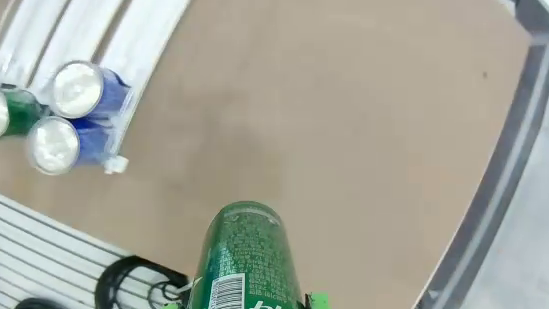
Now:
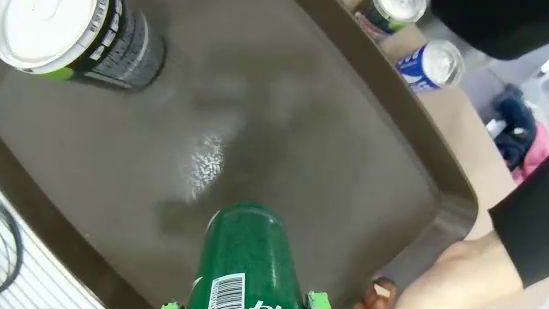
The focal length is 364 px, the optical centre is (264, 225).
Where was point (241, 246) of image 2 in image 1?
moved
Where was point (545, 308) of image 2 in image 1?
[546, 133]
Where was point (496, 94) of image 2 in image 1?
out of view
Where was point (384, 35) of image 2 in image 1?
out of view
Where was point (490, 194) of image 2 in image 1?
out of view
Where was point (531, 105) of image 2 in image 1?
out of view
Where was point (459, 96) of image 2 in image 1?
out of view
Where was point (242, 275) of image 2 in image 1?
moved
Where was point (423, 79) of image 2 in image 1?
out of view
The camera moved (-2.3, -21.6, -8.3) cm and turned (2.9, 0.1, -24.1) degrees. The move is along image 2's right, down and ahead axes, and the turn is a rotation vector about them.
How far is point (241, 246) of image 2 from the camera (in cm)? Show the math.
Match in image 1: it moved, so can't triangulate
Estimated depth ≈ 16.4 cm
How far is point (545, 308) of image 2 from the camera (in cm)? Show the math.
Match in image 1: (546, 133)
Lens distortion: too large to triangulate
Estimated depth ≈ 148.9 cm
